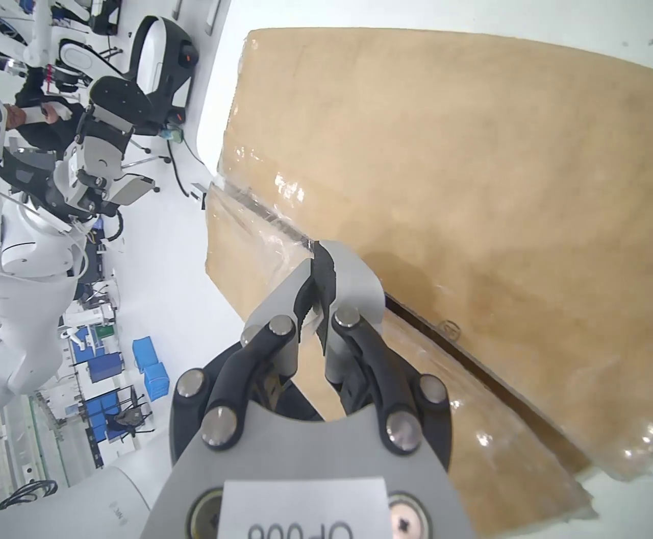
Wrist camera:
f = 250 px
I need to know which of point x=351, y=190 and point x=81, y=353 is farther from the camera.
Point x=81, y=353
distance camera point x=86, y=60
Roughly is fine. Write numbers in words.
One hundred thirty-two centimetres
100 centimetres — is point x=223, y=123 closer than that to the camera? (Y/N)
Y
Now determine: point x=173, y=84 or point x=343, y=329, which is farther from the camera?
Point x=173, y=84
